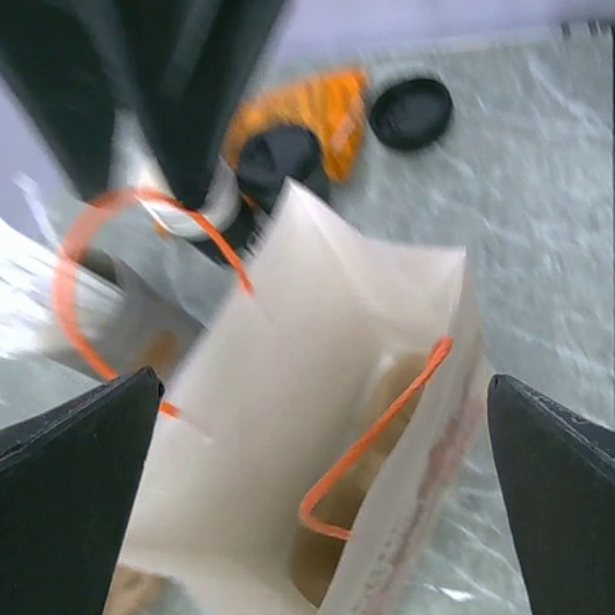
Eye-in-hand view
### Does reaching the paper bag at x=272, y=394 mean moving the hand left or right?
Left

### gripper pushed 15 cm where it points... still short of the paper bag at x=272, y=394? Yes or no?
No

